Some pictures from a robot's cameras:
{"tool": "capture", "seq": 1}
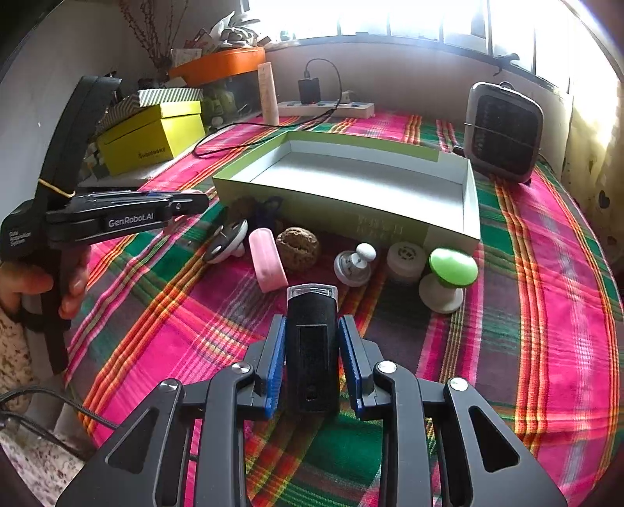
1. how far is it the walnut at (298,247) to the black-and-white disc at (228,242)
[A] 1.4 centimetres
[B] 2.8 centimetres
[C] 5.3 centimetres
C
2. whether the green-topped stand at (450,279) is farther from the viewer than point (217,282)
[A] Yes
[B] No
B
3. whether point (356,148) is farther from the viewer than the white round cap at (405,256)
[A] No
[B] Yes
B
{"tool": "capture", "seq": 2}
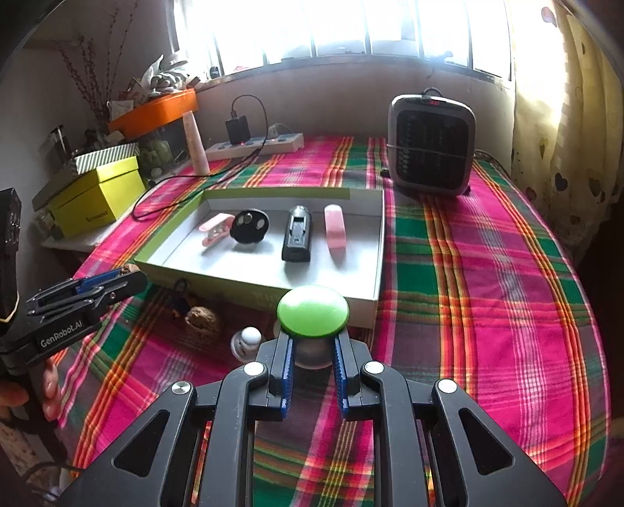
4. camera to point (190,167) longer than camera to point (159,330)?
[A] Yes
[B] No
A
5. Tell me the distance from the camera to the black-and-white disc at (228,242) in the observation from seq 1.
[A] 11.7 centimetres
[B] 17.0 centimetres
B
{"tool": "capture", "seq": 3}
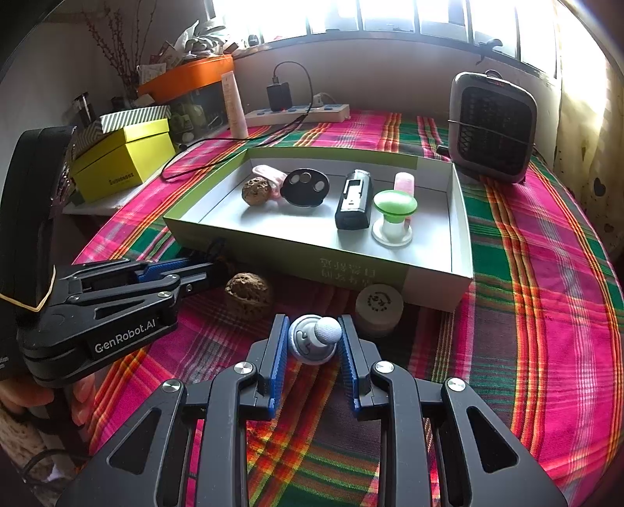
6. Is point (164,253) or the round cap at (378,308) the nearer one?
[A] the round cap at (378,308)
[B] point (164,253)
A
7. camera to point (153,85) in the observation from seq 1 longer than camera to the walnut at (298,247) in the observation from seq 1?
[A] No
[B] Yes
B
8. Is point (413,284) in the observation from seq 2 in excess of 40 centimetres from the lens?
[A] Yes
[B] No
B
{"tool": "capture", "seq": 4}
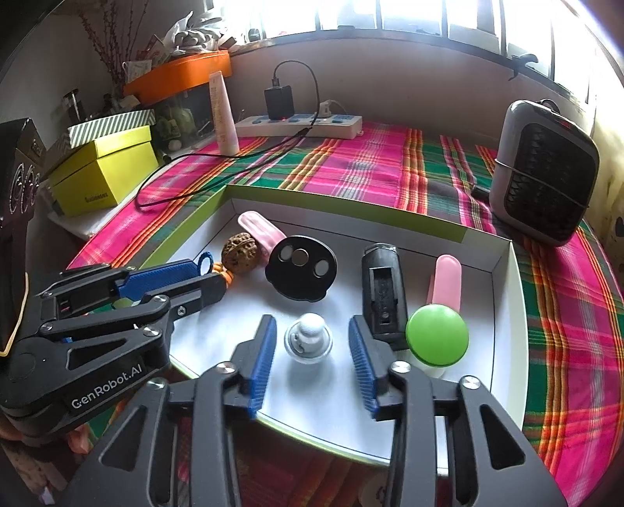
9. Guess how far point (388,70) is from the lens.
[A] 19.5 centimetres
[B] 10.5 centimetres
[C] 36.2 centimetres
C
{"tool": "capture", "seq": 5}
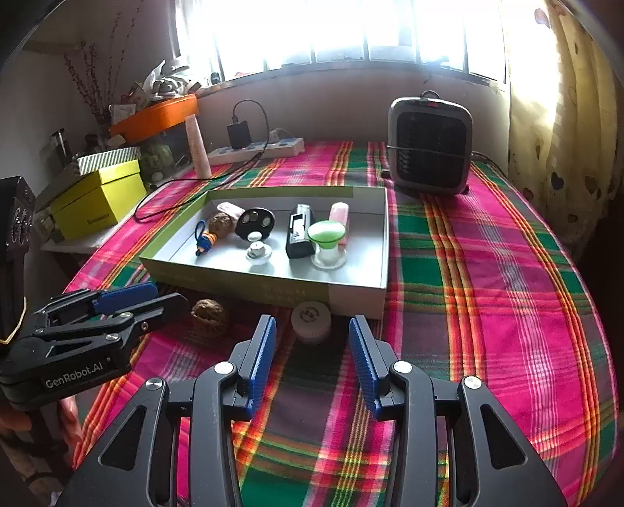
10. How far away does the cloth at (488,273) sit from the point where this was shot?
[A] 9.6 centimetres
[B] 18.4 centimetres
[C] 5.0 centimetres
B
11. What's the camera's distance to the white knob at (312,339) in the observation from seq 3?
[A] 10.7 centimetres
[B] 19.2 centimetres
A
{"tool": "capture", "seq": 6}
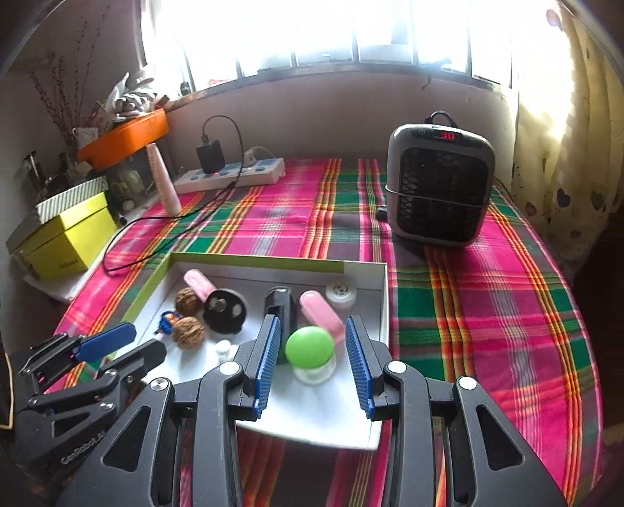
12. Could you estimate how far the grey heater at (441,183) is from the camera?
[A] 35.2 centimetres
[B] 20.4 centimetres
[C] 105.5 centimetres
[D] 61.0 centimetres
B
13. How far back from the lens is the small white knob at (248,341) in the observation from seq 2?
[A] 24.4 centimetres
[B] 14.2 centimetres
B
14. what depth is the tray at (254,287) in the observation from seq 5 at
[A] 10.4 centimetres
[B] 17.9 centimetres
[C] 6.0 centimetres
B
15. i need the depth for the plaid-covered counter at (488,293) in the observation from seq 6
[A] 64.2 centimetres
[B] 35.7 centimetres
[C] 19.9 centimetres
C
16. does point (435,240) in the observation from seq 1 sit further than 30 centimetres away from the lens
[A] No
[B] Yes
A
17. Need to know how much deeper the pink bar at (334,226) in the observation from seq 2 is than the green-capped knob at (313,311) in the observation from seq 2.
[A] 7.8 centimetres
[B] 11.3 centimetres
B
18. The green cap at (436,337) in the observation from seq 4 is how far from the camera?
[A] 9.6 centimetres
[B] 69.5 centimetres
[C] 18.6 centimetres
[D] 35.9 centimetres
A
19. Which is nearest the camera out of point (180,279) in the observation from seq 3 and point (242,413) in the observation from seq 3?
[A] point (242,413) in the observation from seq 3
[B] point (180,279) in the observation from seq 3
A
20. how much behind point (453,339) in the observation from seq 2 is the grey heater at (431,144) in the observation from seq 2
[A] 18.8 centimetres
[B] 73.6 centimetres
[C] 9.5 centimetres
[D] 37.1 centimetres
C
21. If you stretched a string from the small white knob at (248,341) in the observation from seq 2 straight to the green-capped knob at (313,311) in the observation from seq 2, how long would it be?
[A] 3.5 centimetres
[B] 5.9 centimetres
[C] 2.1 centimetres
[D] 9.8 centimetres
B
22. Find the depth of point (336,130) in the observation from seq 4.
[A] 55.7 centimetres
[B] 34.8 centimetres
B
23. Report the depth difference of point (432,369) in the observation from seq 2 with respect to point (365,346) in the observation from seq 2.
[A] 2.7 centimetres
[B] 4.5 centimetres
B
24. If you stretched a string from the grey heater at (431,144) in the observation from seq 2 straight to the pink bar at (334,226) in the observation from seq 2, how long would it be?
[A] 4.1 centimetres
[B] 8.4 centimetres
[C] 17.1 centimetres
C
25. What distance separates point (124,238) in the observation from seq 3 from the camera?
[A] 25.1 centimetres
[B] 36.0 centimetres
A
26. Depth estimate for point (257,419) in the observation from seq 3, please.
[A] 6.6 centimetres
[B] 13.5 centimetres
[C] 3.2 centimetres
A
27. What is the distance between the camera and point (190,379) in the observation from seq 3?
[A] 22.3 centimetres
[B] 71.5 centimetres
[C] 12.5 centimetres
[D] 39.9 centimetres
C
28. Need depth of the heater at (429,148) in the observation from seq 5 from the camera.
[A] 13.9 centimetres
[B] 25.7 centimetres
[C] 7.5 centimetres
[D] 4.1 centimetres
B
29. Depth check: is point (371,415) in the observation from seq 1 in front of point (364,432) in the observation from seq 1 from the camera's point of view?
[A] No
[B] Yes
B
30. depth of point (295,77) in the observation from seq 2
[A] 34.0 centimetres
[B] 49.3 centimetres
B
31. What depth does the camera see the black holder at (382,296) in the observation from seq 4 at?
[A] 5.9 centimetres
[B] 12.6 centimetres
B
